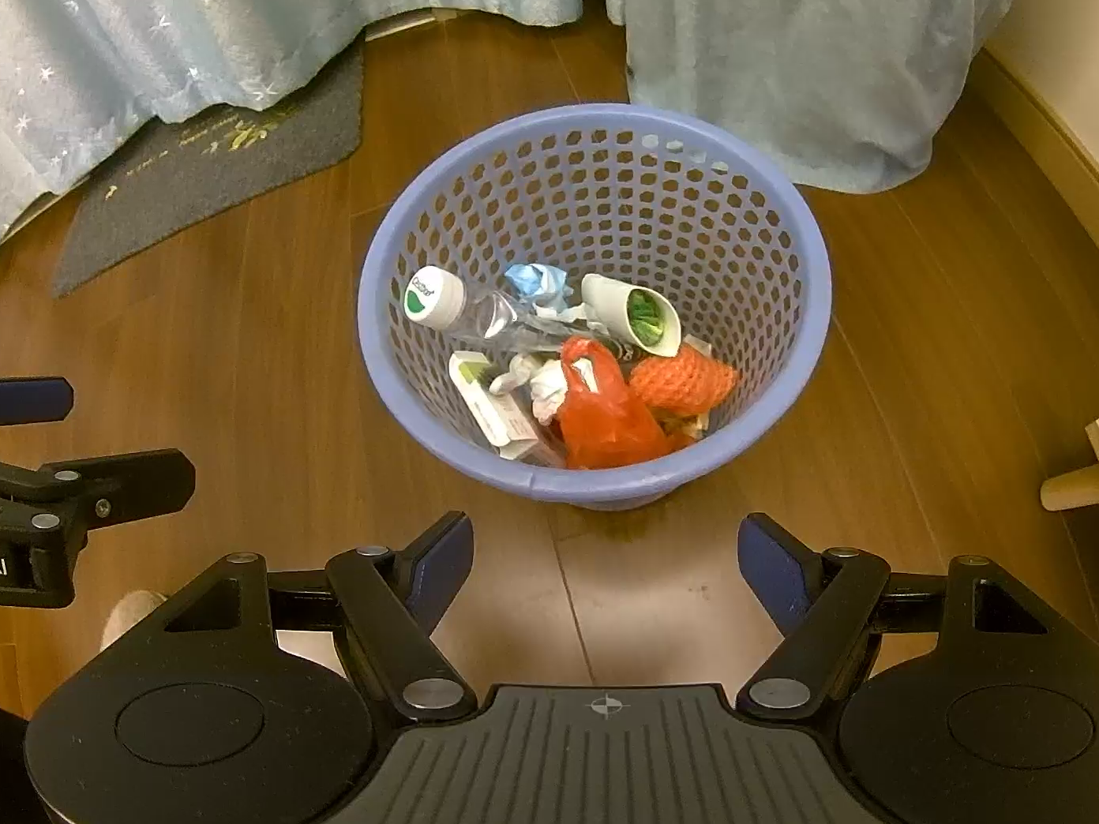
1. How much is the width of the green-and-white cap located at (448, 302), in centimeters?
3.6cm
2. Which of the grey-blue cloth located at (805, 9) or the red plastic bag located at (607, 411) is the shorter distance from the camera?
the red plastic bag
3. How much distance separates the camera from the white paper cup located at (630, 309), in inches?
14.4in
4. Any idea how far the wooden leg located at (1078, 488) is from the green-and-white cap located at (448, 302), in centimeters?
49.6cm
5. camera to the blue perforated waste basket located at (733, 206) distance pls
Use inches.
13.9in
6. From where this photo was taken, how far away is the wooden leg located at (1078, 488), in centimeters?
35.6cm
